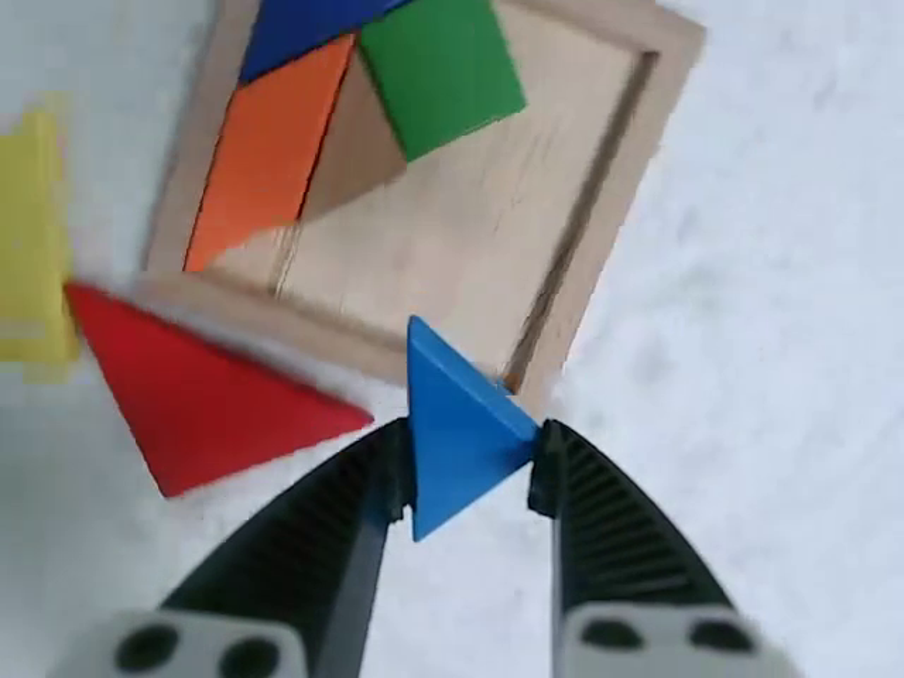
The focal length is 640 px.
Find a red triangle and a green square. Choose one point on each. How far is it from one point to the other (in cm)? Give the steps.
Red triangle: pixel (208, 415), depth ~ 18.8 cm
Green square: pixel (438, 57), depth ~ 16.7 cm
Offset in the image plane ~ 11.8 cm
Depth offset = 18.8 - 16.7 = 2.1 cm
Straight-line distance = sqrt(offset in the image plane**2 + depth offset**2) = sqrt(11.8**2 + 2.1**2) = 12.0 cm
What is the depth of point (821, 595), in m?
0.223
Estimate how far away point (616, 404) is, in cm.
19.9
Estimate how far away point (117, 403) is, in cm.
18.6
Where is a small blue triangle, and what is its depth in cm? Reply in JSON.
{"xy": [472, 437], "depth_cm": 12.3}
